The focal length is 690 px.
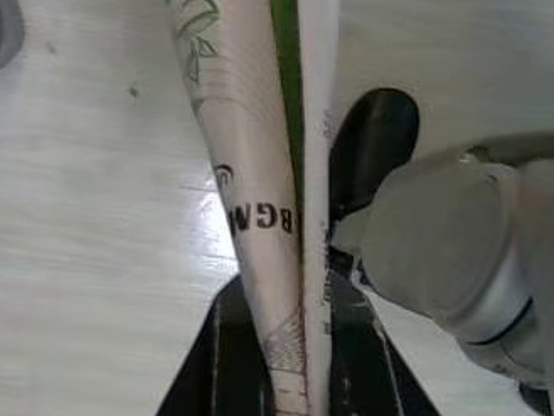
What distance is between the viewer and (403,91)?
24.11 inches

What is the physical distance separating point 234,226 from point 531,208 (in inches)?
7.48

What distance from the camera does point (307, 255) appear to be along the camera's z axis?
78mm

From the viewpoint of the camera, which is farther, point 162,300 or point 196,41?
point 162,300

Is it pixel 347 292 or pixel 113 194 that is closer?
pixel 347 292

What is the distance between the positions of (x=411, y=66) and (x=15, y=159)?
1.189 ft

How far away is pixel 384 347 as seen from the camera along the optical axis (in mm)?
81

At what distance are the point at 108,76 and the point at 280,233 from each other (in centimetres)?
54.4

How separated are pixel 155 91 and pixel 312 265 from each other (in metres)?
0.542

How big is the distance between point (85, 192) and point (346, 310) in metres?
0.552

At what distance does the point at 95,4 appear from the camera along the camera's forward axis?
1.904 feet

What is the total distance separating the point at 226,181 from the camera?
0.080 meters

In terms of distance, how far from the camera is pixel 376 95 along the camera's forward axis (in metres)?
0.608

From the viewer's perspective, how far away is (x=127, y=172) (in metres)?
0.604

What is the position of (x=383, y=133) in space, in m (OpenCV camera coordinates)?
(0.091, -0.065, 0.604)

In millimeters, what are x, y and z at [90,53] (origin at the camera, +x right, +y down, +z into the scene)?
(-162, -134, 585)

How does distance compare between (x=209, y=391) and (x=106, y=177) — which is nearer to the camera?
(x=209, y=391)

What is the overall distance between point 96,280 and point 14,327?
0.088 metres

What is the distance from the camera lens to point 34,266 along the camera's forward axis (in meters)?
0.616

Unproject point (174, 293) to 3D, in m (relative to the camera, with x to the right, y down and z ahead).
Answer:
(-0.093, 0.077, 0.623)

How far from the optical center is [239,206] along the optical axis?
0.079m
